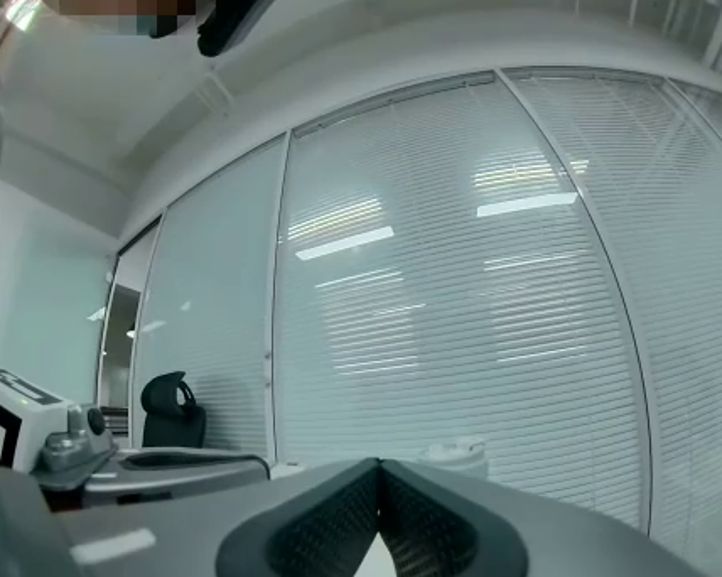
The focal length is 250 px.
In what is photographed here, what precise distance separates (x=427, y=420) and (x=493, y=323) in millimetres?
325

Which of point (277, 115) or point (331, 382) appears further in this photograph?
point (277, 115)

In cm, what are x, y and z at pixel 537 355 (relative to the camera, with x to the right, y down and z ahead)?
(46.4, 16.2, 55.9)

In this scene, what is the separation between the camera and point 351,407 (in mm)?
686

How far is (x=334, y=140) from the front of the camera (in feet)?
3.881

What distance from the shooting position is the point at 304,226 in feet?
3.332

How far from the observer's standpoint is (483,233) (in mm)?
742

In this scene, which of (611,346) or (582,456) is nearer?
(582,456)

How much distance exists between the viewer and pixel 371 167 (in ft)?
3.340

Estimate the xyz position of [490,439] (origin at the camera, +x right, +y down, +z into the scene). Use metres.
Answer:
(0.332, 0.380, 0.525)

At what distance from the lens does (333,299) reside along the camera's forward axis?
843 mm

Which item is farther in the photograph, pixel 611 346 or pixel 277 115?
pixel 277 115

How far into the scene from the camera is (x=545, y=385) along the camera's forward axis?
1.711 feet

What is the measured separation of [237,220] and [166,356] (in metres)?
0.770

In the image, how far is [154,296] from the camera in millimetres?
1310

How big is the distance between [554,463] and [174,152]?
3.482 meters

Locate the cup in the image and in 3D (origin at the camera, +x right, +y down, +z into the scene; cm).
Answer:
[454,452], at (10.6, 18.4, 23.5)

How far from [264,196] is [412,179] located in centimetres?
71.0
